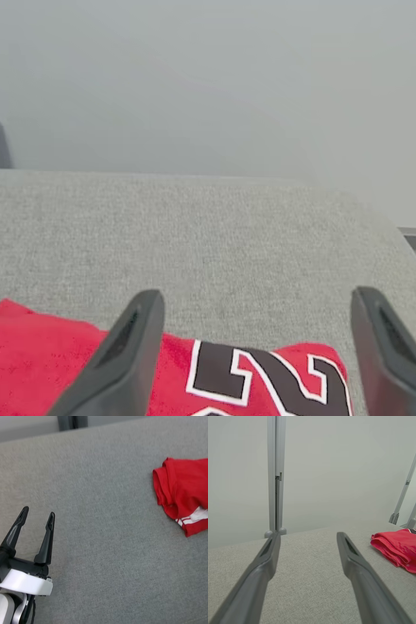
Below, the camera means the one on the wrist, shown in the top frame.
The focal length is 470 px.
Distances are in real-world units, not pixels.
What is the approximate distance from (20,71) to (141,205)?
1.094 feet

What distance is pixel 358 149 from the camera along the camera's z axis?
681 millimetres

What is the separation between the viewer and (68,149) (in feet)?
2.174

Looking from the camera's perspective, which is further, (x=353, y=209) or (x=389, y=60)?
(x=389, y=60)

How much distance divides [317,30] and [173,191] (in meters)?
0.315

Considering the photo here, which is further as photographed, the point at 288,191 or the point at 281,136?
the point at 281,136

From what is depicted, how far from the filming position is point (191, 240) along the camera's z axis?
1.044ft

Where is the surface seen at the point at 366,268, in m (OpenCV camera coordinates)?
(0.114, 0.043, 0.326)

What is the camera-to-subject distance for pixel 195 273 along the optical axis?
0.962 ft

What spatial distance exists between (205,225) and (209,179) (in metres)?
0.072

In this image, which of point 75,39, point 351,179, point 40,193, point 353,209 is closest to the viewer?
point 40,193

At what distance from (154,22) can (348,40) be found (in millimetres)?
228

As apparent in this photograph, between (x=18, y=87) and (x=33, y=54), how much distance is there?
0.163 ft

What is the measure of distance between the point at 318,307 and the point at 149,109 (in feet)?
1.360

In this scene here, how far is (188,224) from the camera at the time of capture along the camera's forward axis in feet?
1.087

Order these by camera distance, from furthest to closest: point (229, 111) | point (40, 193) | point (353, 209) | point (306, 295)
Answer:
point (229, 111)
point (353, 209)
point (40, 193)
point (306, 295)

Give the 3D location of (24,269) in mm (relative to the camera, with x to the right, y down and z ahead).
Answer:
(-107, 36, 279)

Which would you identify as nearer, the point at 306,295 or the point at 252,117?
the point at 306,295

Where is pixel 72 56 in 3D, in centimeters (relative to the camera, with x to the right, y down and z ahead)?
(-15.5, -17.3, 57.4)

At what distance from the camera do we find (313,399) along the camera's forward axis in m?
0.195

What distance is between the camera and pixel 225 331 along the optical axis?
0.859 ft

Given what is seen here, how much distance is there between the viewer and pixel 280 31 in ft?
1.845

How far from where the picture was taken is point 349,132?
65.9 centimetres
